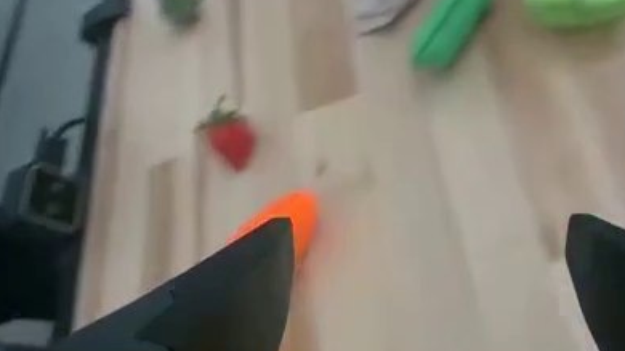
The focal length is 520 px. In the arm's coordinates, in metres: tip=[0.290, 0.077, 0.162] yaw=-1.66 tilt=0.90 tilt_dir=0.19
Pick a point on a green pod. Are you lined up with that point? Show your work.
Green pod: pixel (463, 5)
Spot straight below the gripper: (521, 345)
Offset right in the image: about -0.009 m
Offset up in the image: about 0.202 m
Image right, in the arm's axes = (cos(yaw), sin(yaw)) = (cos(-1.66), sin(-1.66)) = (-0.089, -0.996)
Image up, in the arm's axes = (-sin(yaw), cos(yaw)) = (0.996, -0.089)
Move = offset right * image right + offset up * image up = -0.009 * (-0.089, -0.996) + 0.202 * (0.996, -0.089) = (0.202, -0.009) m
Target = tip + move = (0.290, 0.077) + (0.202, -0.009) = (0.492, 0.068) m
Length of the move = sqrt(0.202^2 + (-0.009)^2) = 0.202 m
Lined up (within 0.02 m)? 0.202 >= 0.02, so no
